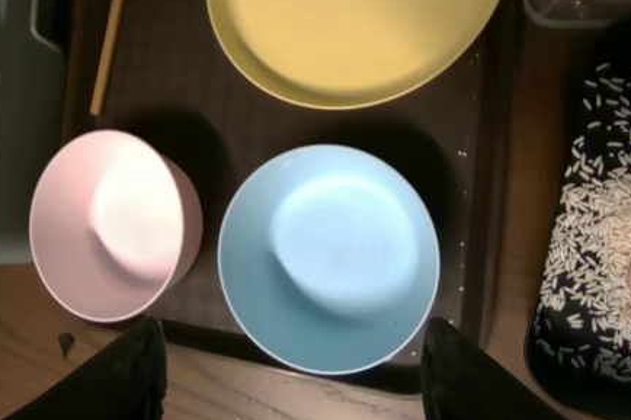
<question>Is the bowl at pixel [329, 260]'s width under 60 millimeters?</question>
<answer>No</answer>
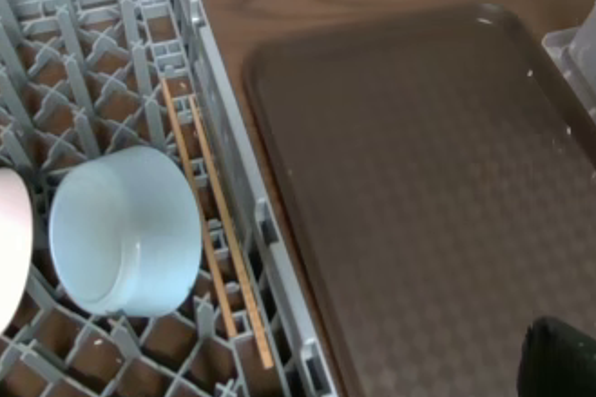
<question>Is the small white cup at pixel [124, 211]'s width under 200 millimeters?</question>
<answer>Yes</answer>
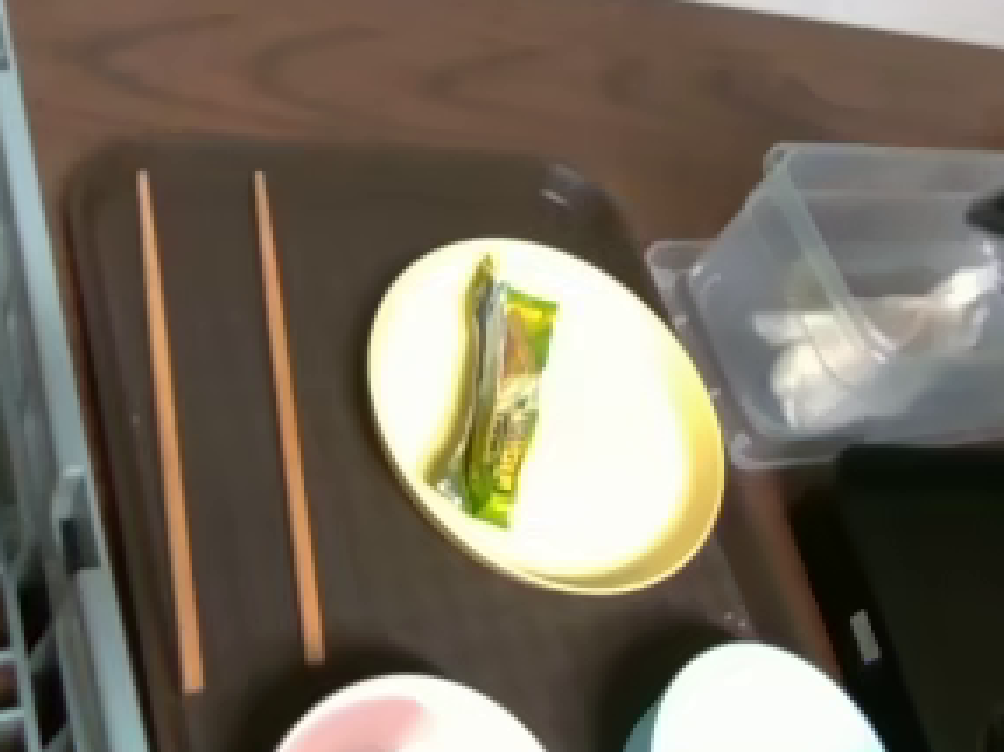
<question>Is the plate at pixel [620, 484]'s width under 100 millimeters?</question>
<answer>No</answer>
